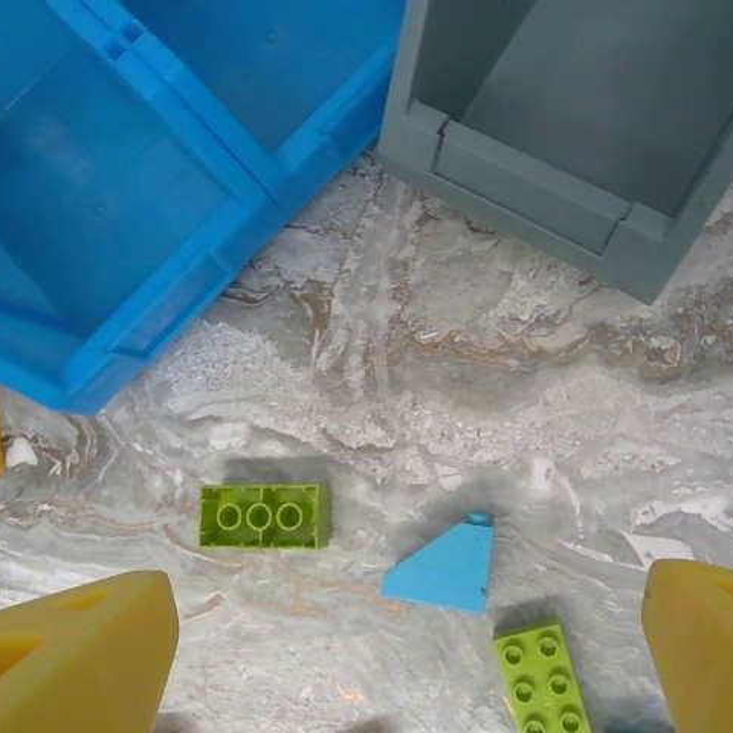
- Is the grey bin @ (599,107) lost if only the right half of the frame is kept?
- No
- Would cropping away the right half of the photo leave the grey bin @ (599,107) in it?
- No
